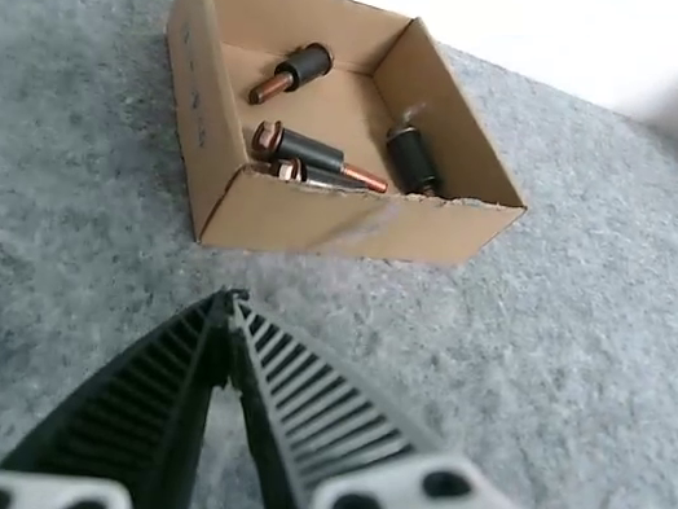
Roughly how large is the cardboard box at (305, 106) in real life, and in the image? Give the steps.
Real size ≈ 15.4 cm
Opposite edges: (175, 97), (474, 118)
Size in the image = √((474 - 175)² + (118 - 97)²) = 300 px
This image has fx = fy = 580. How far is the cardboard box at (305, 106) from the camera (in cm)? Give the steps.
Distance = focal length × real size / size in the image = 580 × 15.4 / 300 = 29.8 cm
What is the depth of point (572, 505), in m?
0.241
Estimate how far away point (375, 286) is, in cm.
27.4
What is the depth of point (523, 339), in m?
0.292
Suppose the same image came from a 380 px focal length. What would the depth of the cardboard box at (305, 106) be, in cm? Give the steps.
Distance = focal length × real size / size in the image = 380 × 15.4 / 300 = 19.5 cm
